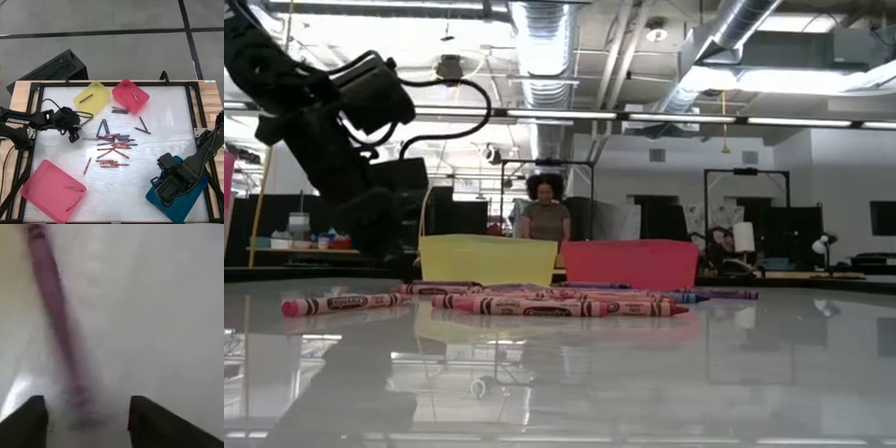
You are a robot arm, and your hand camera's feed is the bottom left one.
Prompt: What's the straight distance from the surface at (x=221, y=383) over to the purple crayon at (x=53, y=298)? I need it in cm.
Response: 6.4 cm.

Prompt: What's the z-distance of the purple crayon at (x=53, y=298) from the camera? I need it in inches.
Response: 4.9 in.

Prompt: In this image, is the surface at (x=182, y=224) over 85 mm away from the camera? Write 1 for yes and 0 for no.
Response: 1

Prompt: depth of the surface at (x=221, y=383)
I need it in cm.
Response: 12.0 cm.

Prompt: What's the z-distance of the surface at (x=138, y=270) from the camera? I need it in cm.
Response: 13.2 cm.

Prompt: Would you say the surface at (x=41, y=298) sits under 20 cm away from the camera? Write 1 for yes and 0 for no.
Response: 1

